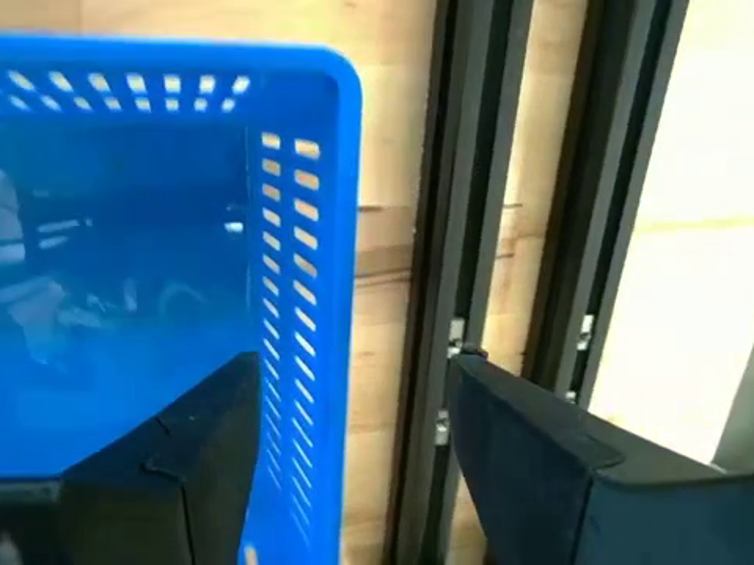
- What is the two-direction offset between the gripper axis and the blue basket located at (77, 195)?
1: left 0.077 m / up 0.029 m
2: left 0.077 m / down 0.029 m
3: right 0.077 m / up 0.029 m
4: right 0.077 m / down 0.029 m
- 1
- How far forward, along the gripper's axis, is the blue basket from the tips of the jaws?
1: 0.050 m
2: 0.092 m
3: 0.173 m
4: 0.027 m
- 1
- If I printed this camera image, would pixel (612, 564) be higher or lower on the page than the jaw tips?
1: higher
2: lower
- 2
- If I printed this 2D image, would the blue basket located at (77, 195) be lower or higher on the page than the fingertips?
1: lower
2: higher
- 2
